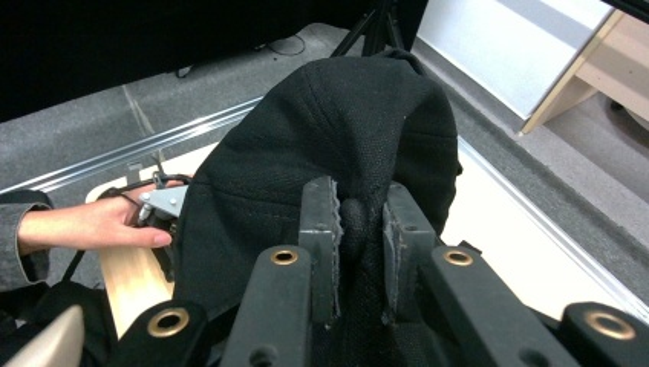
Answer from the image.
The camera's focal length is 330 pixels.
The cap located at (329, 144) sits 13 cm from the camera.
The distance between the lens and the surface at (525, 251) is 50 cm.
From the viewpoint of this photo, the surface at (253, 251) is 15 cm away.
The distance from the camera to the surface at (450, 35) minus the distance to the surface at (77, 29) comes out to 46 cm.
